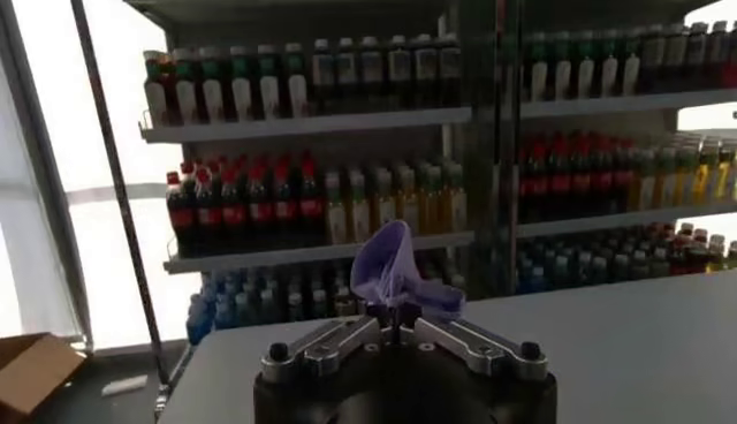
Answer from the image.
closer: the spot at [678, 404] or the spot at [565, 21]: The spot at [678, 404].
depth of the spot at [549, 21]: 136.1 centimeters.
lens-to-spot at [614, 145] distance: 118.6 centimeters.
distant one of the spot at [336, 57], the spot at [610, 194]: The spot at [610, 194].
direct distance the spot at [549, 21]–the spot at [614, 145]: 52.7 centimeters.
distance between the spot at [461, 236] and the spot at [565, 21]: 92.9 centimeters.
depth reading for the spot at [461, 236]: 112.5 centimeters.
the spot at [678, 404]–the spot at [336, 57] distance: 98.6 centimeters.
